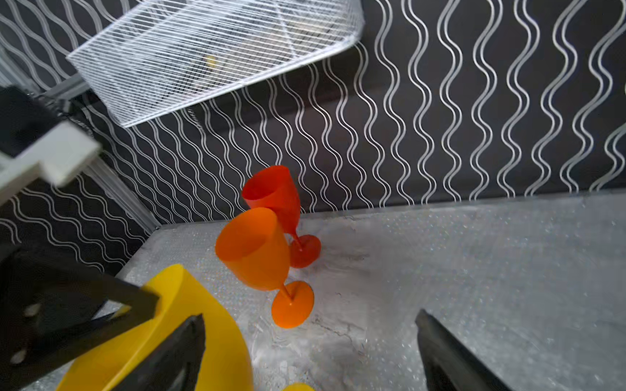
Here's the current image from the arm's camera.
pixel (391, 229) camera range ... 0.45 metres
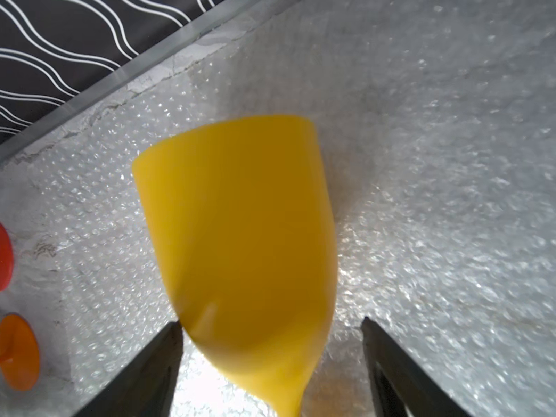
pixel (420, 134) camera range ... 0.12 metres
